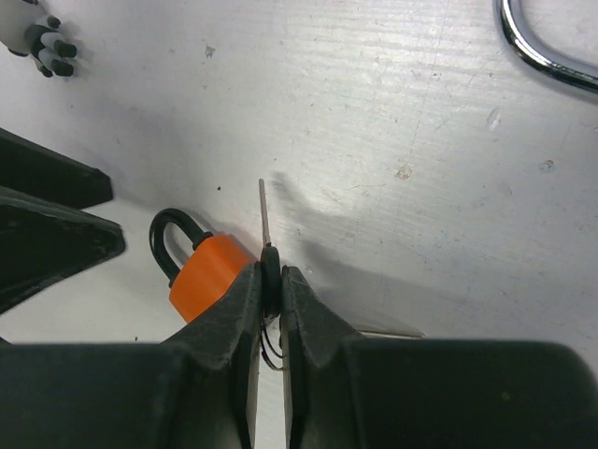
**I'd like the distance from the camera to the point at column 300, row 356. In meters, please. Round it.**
Maybe 0.08 m.

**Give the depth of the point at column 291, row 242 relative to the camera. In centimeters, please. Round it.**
About 17 cm.

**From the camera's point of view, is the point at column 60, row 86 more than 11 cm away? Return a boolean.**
True

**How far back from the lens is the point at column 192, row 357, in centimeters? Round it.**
Estimated at 4 cm.

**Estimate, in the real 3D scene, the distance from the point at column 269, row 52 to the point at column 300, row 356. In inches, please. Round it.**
My estimate is 5 in.

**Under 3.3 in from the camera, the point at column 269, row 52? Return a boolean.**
False

